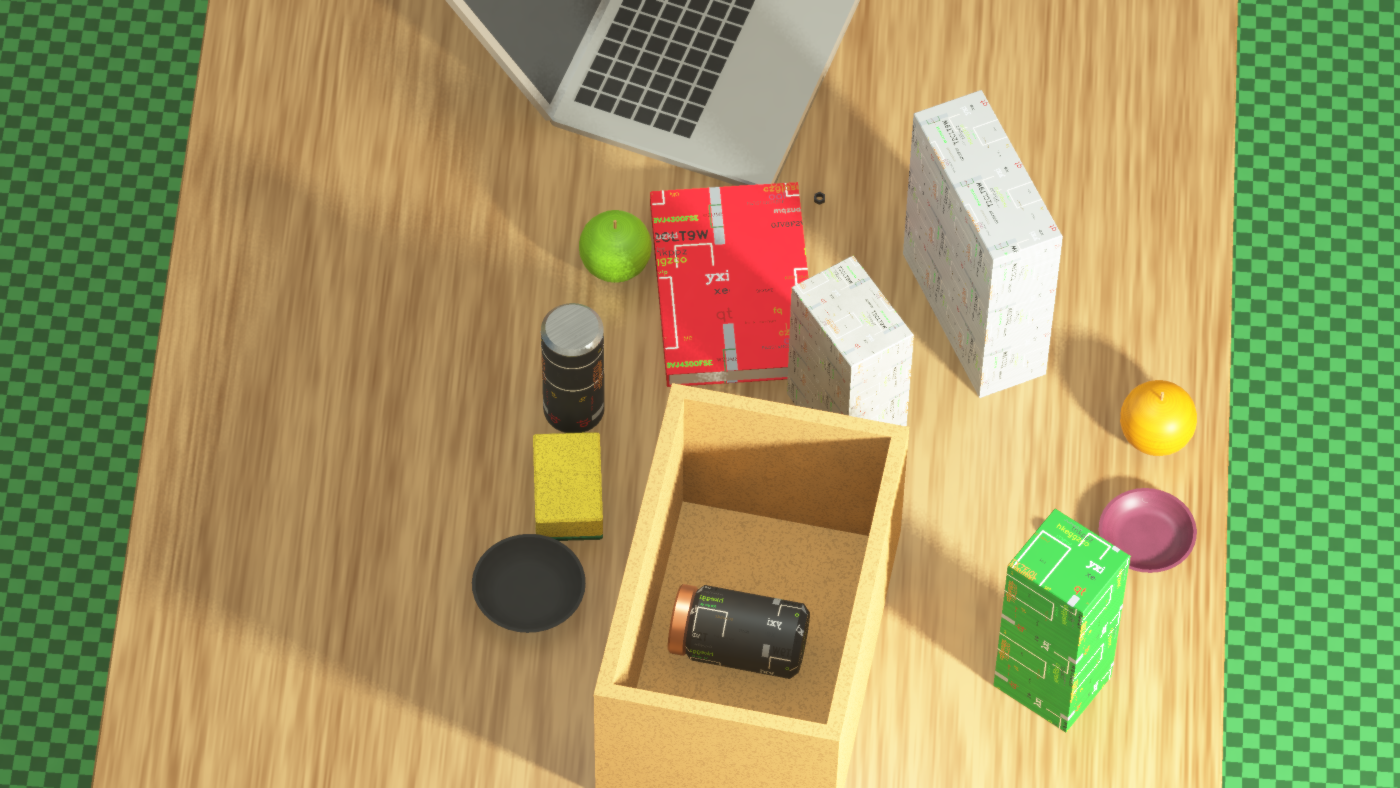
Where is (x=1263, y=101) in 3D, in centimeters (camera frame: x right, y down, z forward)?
(61.4, -31.9, 568.4)

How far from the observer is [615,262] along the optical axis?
14.881ft

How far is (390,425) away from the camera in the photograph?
14.762ft

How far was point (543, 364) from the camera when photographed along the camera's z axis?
4.428 meters

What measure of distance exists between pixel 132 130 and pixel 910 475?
1462 millimetres

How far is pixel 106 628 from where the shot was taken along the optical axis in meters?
5.326

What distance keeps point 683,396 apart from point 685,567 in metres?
0.180

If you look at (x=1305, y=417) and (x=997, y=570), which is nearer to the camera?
(x=997, y=570)

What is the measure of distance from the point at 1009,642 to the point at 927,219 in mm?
407

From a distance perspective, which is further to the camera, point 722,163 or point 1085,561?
point 722,163

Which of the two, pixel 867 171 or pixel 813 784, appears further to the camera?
pixel 867 171

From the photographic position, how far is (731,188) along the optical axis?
4607 mm

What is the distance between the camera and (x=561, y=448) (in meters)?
4.448

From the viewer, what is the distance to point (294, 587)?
14.481 ft

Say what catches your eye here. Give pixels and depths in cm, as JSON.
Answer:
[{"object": "jar", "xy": [739, 630], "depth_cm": 432.3}, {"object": "can", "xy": [573, 368], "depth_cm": 440.1}]

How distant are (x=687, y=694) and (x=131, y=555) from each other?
1.610ft

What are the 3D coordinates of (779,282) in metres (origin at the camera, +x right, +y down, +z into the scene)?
(0.069, -0.097, 4.556)

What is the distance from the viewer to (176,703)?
4.354m
